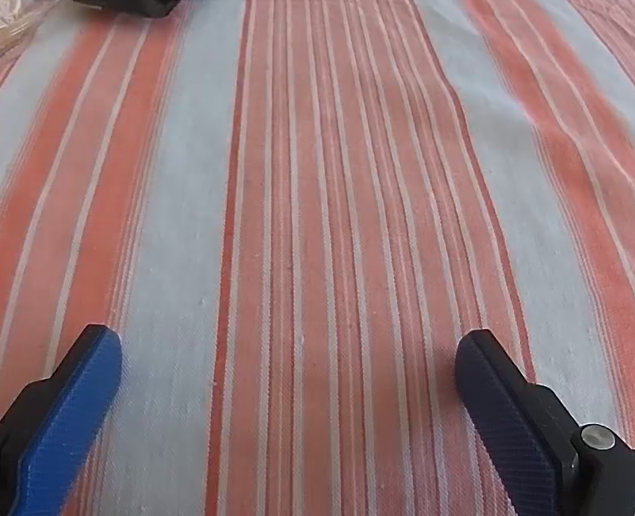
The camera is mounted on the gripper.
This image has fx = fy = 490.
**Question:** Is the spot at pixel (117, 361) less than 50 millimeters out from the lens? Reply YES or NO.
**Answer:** NO

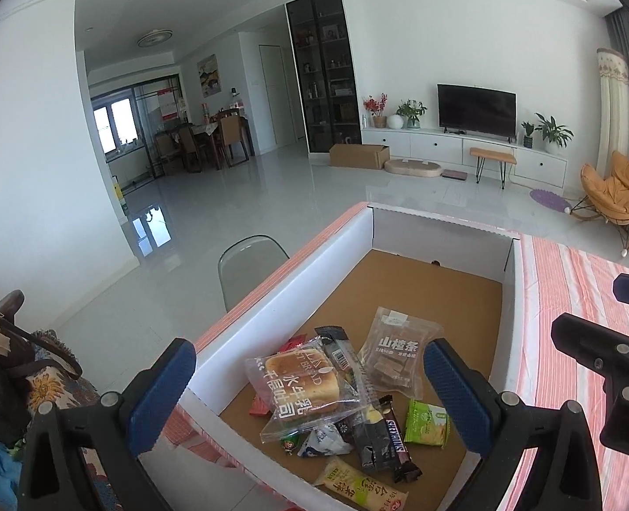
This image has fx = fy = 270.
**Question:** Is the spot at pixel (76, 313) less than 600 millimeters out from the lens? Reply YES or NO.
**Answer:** NO

